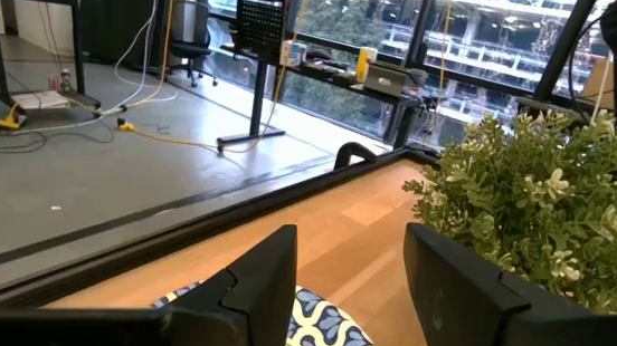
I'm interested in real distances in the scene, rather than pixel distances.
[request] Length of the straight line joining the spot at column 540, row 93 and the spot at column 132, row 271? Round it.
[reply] Just about 4 feet.
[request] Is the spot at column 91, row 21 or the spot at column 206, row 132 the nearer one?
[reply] The spot at column 206, row 132 sits closer.
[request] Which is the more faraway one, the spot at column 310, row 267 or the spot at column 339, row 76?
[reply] The spot at column 339, row 76 is deeper.
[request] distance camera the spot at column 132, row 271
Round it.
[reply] It's about 1 foot away.
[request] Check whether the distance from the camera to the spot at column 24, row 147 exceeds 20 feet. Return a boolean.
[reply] False
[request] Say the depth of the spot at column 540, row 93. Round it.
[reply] 3 feet, roughly.
